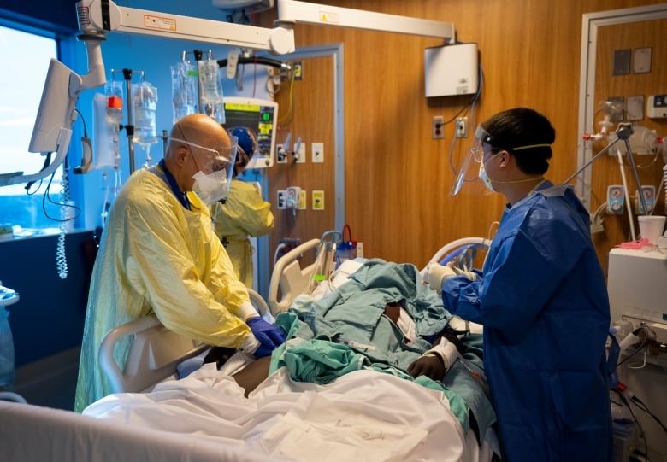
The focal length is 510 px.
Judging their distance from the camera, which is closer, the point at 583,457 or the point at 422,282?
the point at 583,457

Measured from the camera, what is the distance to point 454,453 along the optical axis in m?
1.35

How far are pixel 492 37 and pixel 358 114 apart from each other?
111cm

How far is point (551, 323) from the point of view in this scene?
1687mm

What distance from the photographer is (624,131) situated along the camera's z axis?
2641 mm

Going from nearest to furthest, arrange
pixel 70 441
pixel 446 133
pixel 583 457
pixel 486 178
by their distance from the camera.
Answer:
pixel 70 441
pixel 583 457
pixel 486 178
pixel 446 133

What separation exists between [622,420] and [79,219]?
4.70 metres

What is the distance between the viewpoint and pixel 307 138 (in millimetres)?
4258

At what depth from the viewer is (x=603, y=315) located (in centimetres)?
170

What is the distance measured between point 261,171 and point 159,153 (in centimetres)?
120

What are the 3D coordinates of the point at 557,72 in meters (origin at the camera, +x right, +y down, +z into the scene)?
(1.49, -1.06, 3.42)

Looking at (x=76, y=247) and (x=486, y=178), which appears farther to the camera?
(x=76, y=247)

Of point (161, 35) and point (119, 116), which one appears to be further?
point (119, 116)

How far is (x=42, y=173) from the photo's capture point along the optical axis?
205 centimetres

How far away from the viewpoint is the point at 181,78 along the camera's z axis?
10.6ft

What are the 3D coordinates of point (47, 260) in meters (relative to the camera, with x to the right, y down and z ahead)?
(-2.32, 0.24, 4.17)

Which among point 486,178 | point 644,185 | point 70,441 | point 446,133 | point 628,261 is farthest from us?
point 446,133

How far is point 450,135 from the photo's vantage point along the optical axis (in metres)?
3.77

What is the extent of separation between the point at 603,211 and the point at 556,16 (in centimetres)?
132

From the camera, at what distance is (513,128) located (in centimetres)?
183

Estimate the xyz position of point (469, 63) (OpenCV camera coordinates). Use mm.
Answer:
(927, -1146, 3520)

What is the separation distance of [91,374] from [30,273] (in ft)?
8.10

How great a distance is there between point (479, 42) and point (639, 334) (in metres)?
2.23
